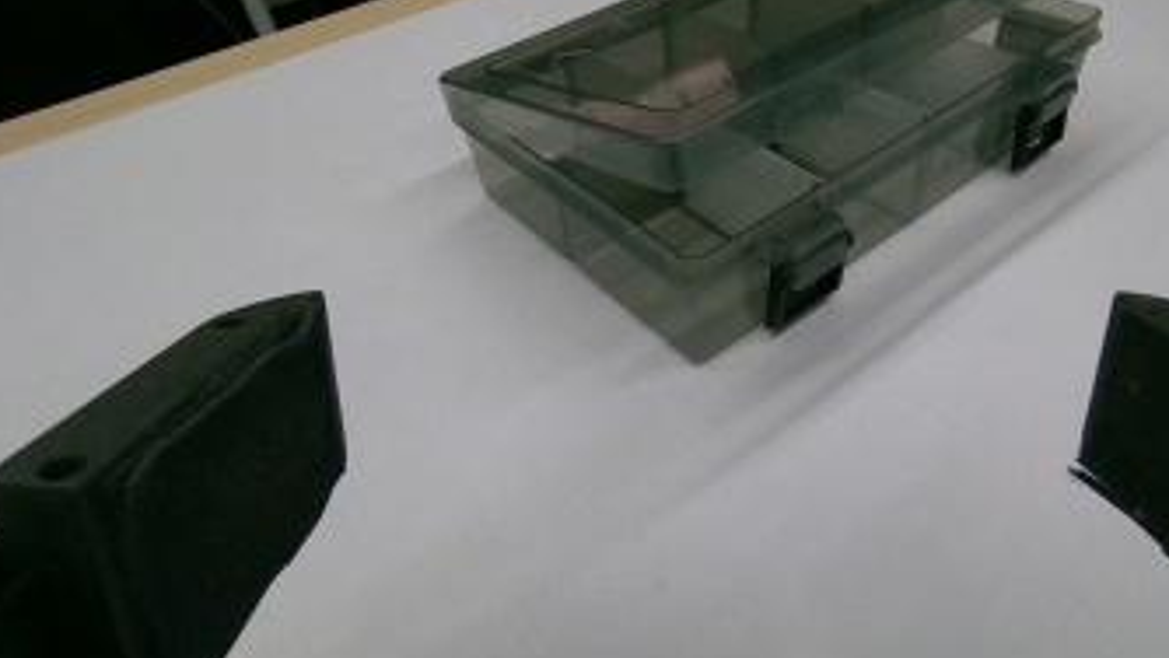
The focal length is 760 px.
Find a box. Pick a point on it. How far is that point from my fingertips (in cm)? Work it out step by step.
Where the fingertips would meet: at (728, 331), depth: about 11.2 cm
Box: at (736, 124), depth: about 18.9 cm
Ahead = object depth - fingertip depth = 18.9 - 11.2 = 7.7 cm
Right of the fingertips: about 0.9 cm
Down from the fingertips: about -5.0 cm
Distance = sqrt(ahead^2 + right^2 + down^2) = sqrt(7.7^2 + 0.9^2 + (-5.0)^2) = 9.2 cm
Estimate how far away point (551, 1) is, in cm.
42.1
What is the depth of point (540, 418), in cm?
21.1
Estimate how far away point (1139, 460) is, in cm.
8.6
